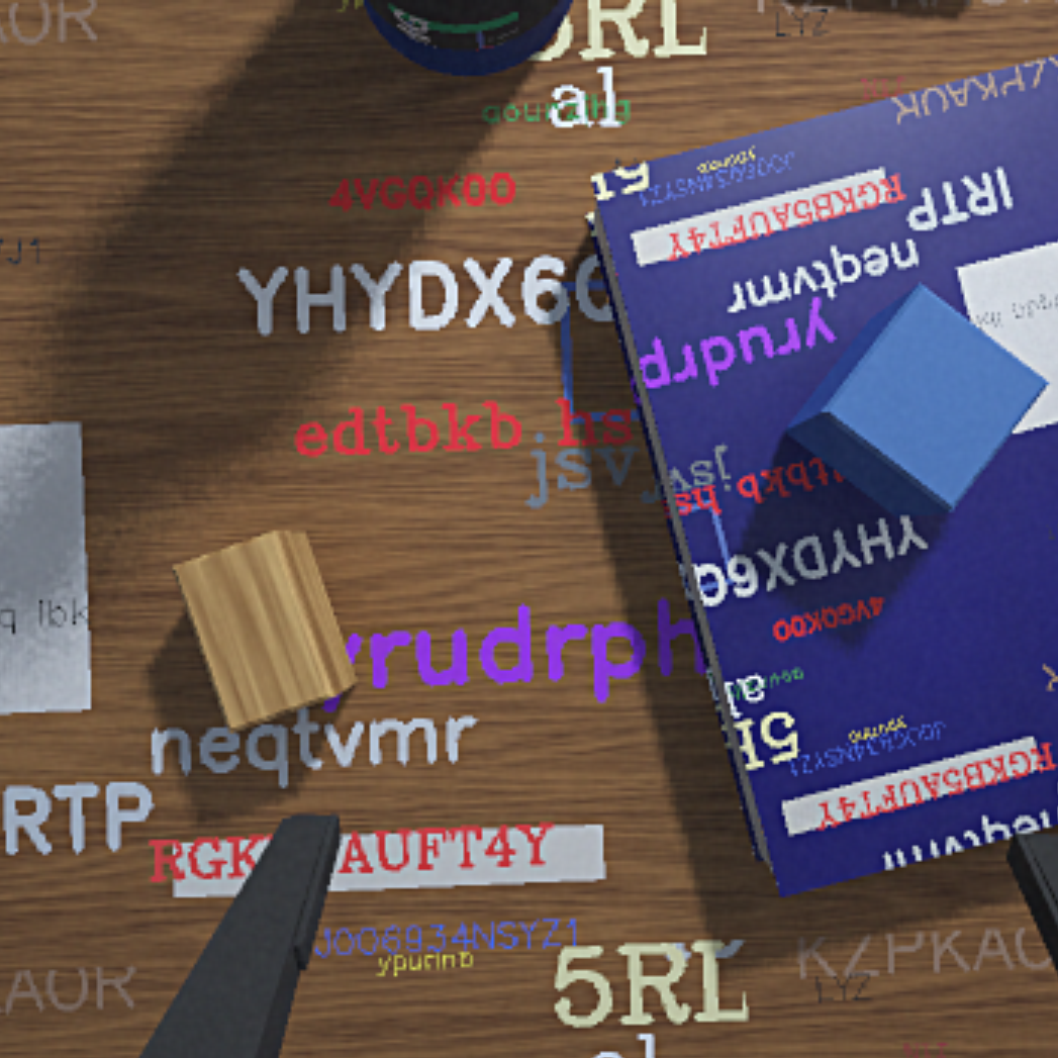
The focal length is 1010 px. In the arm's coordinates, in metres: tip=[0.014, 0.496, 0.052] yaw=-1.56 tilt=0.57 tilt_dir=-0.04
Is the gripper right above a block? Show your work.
Block: at (265, 629)
Spot straight below the gripper: (606, 686)
Error right in the picture ≈ -0.086 m
Error up in the picture ≈ 0.017 m
Picture right, in the arm's axes = (cos(yaw), sin(yaw)) = (cos(-1.56), sin(-1.56)) = (0.011, -1.000)
Picture up, in the arm's axes = (-sin(yaw), cos(yaw)) = (1.000, 0.011)
Move = error right · picture right + error up · picture up = -0.086 · (0.011, -1.000) + 0.017 · (1.000, 0.011) = (0.016, 0.086) m
New position = tip + move = (0.014, 0.496) + (0.016, 0.086) = (0.030, 0.582) m
Distance to move = √(0.016² + 0.086²) = 0.087 m
Lined up (within 0.02 m)? 0.087 ≥ 0.02, so no
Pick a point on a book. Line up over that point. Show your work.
Book: at (974, 610)
Spot straight below the gripper: (606, 686)
Error right in the picture ≈ 0.089 m
Error up in the picture ≈ 0.024 m
Picture right, in the arm's axes = (cos(yaw), sin(yaw)) = (cos(-1.56), sin(-1.56)) = (0.011, -1.000)
Picture up, in the arm's axes = (-sin(yaw), cos(yaw)) = (1.000, 0.011)
Move = error right · picture right + error up · picture up = 0.089 · (0.011, -1.000) + 0.024 · (1.000, 0.011) = (0.025, -0.089) m
New position = tip + move = (0.014, 0.496) + (0.025, -0.089) = (0.039, 0.407) m
Distance to move = √(0.025² + (-0.089)²) = 0.092 m
Lined up to begin with (within 0.02 m)? 0.092 ≥ 0.02, so no
